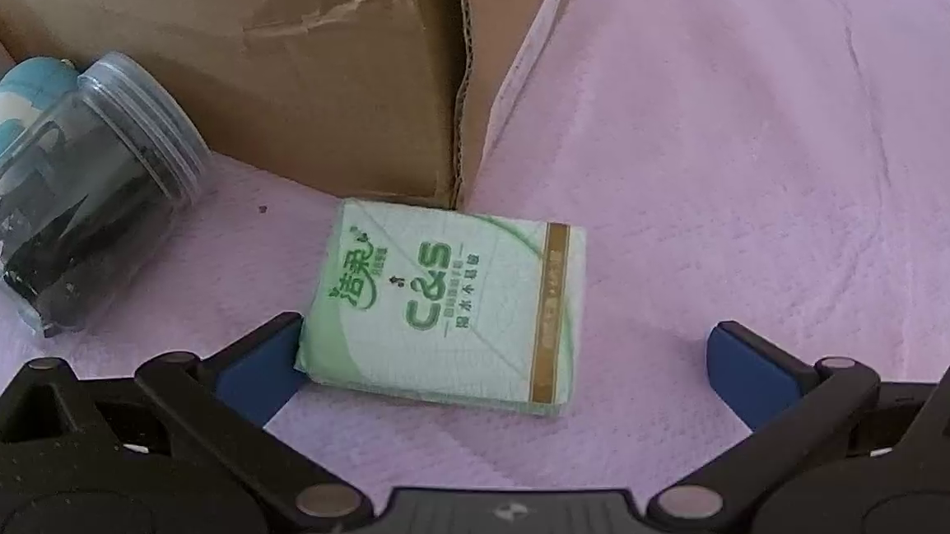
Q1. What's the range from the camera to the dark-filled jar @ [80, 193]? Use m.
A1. ~0.133 meters

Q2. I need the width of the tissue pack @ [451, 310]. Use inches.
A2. ~2.4 inches

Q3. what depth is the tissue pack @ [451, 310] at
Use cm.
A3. ~13.2 centimeters

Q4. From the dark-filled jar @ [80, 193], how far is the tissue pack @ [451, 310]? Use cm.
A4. ~10.4 centimeters

